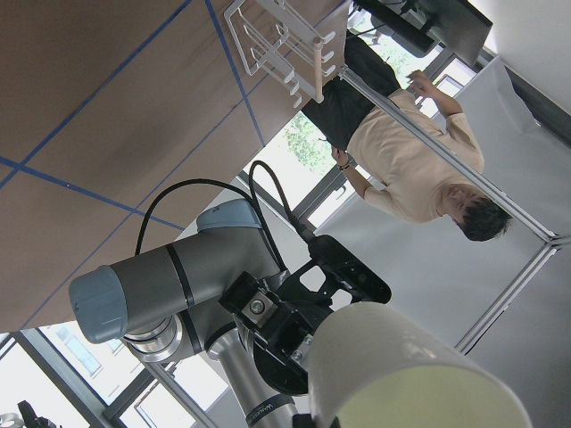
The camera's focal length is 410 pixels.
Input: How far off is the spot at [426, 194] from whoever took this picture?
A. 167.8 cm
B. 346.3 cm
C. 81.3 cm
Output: A
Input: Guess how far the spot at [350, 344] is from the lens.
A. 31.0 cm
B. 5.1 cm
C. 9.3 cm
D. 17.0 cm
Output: D
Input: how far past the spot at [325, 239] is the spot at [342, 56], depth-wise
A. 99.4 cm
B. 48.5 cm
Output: A
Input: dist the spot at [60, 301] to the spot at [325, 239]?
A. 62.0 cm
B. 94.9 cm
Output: B
